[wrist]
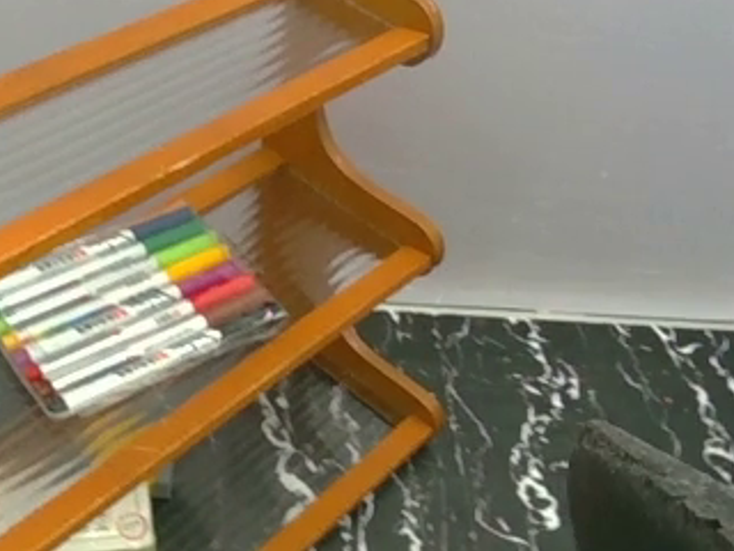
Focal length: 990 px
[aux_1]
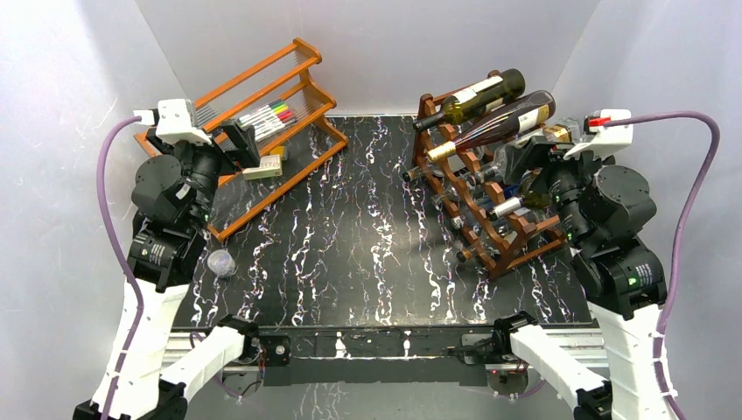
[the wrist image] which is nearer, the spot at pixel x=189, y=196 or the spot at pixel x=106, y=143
Closer: the spot at pixel x=106, y=143
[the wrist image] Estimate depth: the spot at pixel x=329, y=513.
About 63.2 cm from the camera.
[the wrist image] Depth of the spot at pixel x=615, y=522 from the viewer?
The camera is 13.0 cm from the spot at pixel x=615, y=522.
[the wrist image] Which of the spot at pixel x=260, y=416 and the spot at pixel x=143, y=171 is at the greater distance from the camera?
The spot at pixel x=260, y=416 is further away.
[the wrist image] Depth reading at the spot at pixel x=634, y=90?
73.7 cm from the camera.
